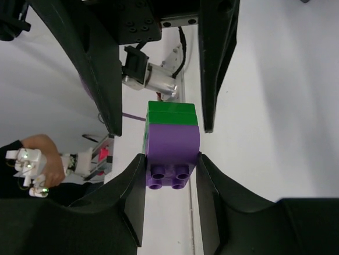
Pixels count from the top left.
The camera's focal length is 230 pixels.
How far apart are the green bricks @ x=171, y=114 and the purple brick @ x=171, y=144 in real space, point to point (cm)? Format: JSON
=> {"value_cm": 2.1}
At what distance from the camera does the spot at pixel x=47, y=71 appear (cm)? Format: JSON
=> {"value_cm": 119.9}
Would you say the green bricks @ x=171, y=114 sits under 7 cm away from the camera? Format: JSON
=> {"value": false}
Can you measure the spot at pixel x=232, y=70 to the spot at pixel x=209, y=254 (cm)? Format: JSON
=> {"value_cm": 38.7}
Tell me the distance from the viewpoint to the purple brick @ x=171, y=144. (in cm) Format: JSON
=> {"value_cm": 13.9}
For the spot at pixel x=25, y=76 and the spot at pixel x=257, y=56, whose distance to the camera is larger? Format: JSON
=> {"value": "spot at pixel x=25, y=76"}
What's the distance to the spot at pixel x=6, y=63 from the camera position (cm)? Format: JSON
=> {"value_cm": 112.8}
